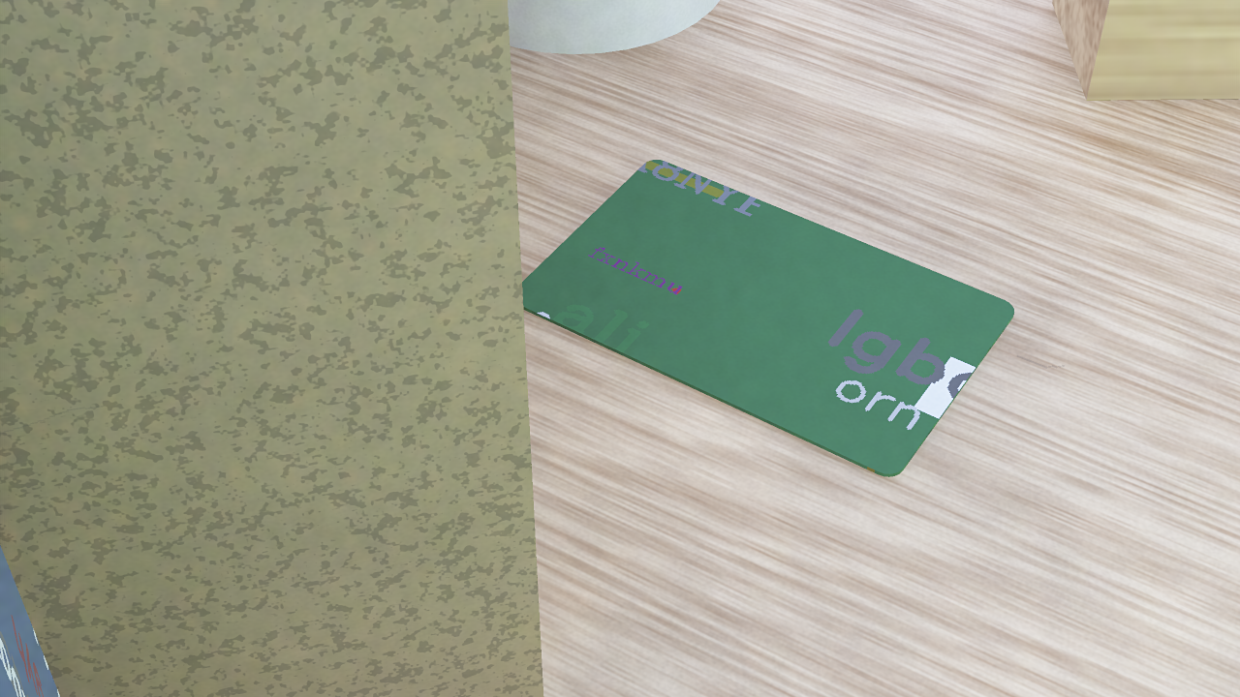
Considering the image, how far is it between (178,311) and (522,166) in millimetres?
177

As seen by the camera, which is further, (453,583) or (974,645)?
(974,645)

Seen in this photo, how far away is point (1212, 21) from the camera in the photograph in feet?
1.236

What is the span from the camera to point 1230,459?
315mm

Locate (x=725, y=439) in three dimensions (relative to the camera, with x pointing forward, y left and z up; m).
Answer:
(0.318, -0.019, -0.017)

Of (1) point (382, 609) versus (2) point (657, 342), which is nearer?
(1) point (382, 609)

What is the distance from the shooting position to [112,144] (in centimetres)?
18.6

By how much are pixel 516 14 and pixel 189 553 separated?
19.9 centimetres

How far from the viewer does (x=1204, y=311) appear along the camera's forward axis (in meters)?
0.343

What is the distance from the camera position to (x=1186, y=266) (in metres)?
0.352

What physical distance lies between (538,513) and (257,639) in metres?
0.069

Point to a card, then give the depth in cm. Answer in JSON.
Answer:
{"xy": [770, 314], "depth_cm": 34.1}

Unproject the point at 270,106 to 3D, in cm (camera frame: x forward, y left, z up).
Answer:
(18.7, 3.8, 2.6)

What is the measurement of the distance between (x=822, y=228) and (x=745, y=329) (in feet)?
0.114

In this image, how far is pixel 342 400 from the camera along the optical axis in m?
0.220

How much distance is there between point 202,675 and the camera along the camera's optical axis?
0.253 metres

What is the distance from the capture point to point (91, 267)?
0.645 feet

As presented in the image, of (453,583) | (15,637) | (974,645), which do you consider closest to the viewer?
(15,637)
